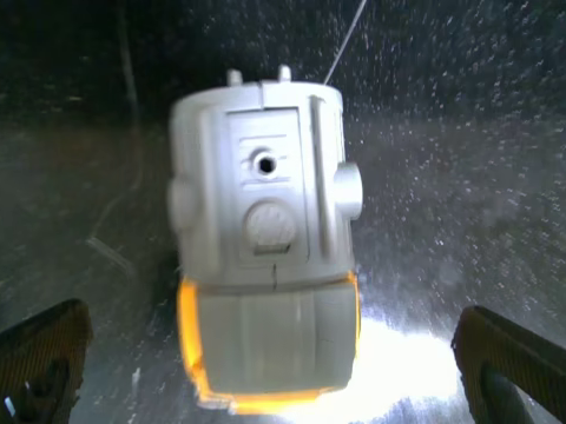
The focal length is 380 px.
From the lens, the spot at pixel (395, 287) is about 0.163 m away.
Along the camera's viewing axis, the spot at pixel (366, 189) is 0.162 m out.
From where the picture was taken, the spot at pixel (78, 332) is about 0.096 m away.
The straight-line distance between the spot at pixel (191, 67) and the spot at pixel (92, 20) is 0.045 m.
